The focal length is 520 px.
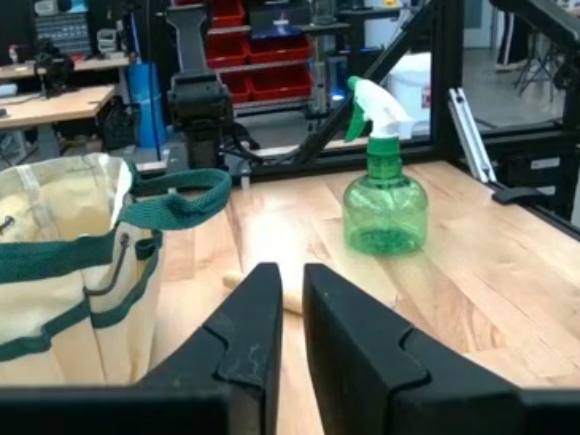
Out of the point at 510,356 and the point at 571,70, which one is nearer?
the point at 510,356

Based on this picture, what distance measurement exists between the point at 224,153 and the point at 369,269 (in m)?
0.346

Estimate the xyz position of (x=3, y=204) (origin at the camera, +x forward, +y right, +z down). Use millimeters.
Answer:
(373, -218, -10)

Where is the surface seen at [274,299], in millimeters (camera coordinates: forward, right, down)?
(87, -3, 14)

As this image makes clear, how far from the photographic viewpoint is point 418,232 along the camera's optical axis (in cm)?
52.1

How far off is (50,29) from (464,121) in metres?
4.356

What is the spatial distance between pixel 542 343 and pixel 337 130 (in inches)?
17.33

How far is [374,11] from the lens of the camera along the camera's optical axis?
3840mm

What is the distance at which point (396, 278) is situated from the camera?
1.590ft

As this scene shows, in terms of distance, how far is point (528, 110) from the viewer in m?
4.593

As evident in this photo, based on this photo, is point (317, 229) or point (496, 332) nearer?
point (496, 332)

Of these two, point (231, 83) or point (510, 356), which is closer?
point (510, 356)

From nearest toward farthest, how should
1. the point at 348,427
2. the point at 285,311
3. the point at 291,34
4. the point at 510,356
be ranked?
1. the point at 348,427
2. the point at 510,356
3. the point at 285,311
4. the point at 291,34

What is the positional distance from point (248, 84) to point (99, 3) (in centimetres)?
146.1

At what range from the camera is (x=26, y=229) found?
0.391m

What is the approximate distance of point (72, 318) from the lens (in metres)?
0.265

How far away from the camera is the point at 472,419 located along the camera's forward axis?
0.143ft

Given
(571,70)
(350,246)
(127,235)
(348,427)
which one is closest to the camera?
(348,427)

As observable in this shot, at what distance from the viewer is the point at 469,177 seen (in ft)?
2.378

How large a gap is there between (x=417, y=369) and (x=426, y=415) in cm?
1.3

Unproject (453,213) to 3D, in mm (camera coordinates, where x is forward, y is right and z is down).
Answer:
(613, 188, -5)

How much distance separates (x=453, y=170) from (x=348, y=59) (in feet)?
11.902

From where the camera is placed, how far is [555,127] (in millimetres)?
845
